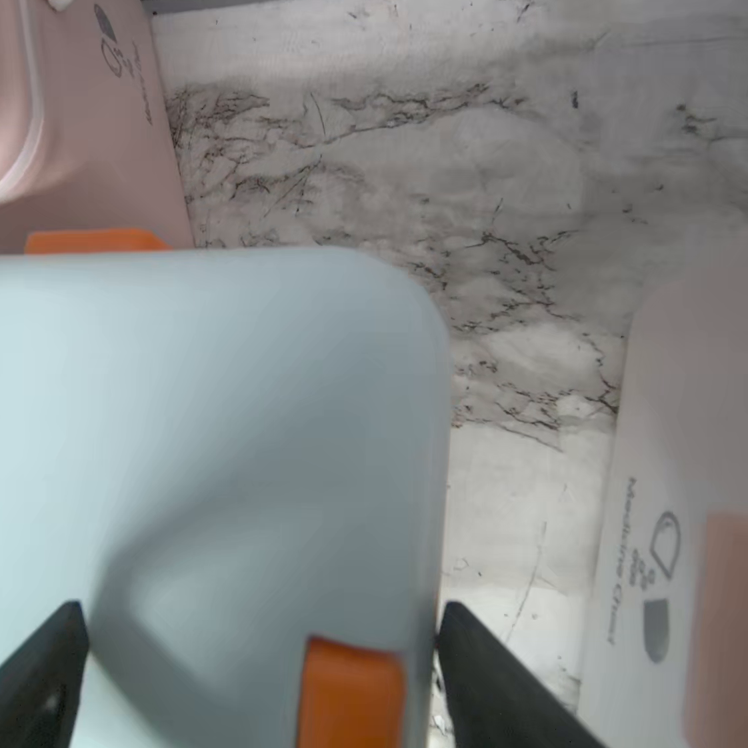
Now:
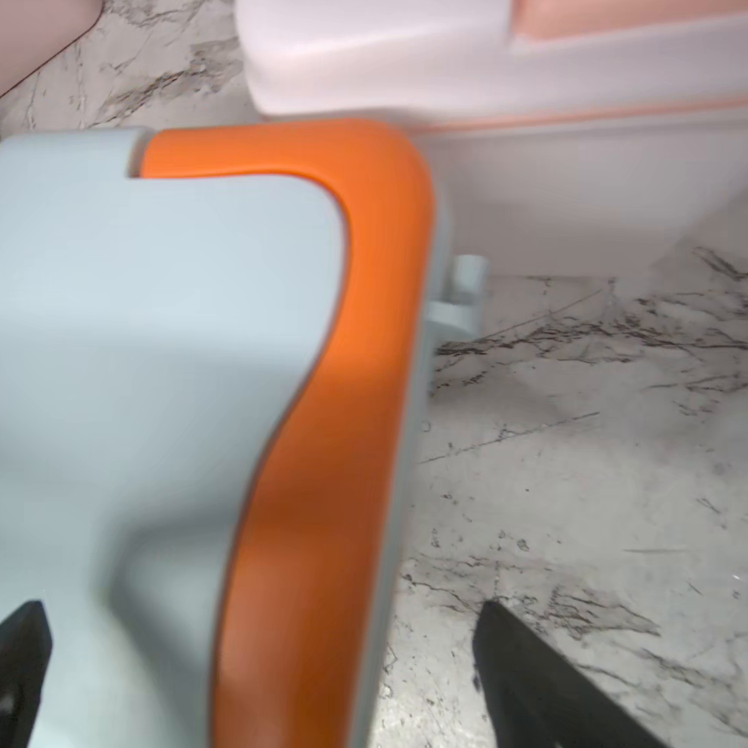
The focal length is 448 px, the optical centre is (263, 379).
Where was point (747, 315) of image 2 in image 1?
out of view
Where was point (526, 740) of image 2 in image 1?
on the gripper
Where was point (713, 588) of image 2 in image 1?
out of view
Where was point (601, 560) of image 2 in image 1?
out of view
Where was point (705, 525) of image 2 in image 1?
out of view
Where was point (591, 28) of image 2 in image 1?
out of view
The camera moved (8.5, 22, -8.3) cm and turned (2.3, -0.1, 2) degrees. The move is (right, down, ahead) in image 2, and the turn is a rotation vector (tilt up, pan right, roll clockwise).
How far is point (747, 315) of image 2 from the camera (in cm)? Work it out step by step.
Same point in image 1: out of view, so can't triangulate
Depth by eye ≈ 19.4 cm
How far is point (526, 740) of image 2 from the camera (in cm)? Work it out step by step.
Same point in image 1: it moves with the camera, so can't triangulate
Depth by eye ≈ 8.3 cm
